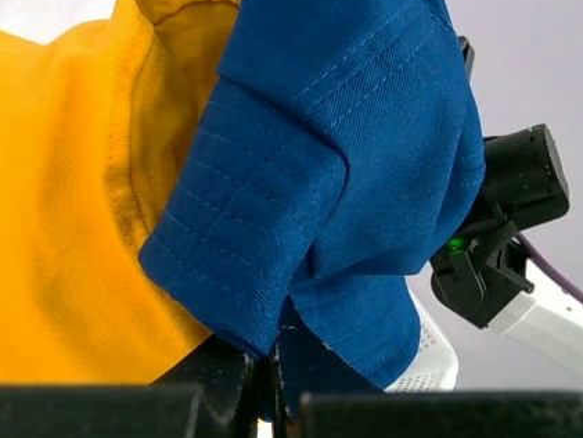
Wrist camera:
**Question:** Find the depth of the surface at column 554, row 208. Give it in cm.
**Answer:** about 42.1 cm

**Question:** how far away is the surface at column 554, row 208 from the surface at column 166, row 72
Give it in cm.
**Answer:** about 35.3 cm

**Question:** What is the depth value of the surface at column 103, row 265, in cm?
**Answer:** about 15.2 cm

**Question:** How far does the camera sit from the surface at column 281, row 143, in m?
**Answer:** about 0.126 m

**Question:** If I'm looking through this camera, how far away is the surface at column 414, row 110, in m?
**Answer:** about 0.148 m

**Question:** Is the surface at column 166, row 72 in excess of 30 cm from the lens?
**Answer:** nope

